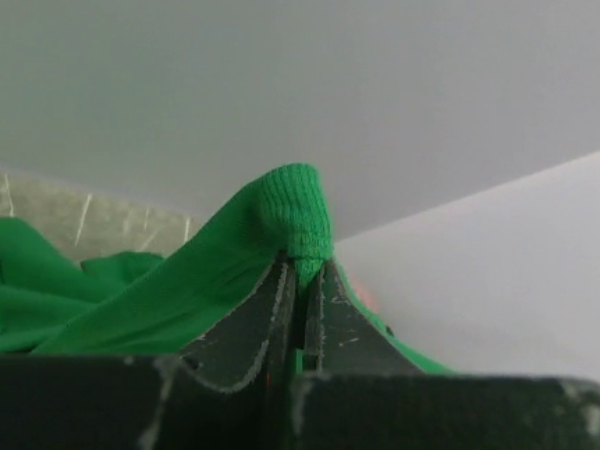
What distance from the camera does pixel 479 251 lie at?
870 millimetres

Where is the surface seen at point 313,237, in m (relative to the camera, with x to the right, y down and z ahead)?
(0.004, 0.003, 0.142)

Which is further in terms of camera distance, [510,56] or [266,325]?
[510,56]

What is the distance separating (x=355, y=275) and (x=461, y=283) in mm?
193

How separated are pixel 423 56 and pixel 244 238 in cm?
38.3

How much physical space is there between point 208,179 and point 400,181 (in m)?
0.28

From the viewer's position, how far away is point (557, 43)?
50.5cm

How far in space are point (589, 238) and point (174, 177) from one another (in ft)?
1.96

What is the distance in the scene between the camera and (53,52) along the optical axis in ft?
1.28

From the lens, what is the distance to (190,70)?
44.0cm

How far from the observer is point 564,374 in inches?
30.66

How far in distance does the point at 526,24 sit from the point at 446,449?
51.4cm

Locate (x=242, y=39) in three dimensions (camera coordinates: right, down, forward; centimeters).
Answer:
(-4.4, -14.3, 41.6)

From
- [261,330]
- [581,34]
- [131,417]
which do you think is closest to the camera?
[131,417]

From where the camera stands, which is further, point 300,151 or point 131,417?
point 300,151

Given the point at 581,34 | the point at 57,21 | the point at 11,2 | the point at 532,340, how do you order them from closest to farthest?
1. the point at 11,2
2. the point at 57,21
3. the point at 581,34
4. the point at 532,340

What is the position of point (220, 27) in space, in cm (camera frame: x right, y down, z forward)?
(-5.8, -14.6, 39.8)

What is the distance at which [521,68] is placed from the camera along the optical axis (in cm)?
53.6

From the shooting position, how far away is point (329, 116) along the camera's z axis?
557 mm

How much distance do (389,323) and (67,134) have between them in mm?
621

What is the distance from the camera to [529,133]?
69.1 centimetres

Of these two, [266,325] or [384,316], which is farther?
[384,316]

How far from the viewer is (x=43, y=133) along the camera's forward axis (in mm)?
486
